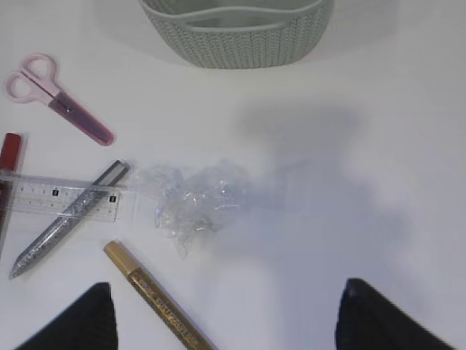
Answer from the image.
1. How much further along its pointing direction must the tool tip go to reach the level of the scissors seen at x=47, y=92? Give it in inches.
12.5
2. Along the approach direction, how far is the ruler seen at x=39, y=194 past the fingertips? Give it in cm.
24.6
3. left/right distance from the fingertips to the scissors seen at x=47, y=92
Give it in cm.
15.6 to the left
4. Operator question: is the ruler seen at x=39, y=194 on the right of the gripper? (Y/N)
N
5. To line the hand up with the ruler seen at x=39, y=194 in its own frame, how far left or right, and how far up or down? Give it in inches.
5.9 to the left / 3.0 down
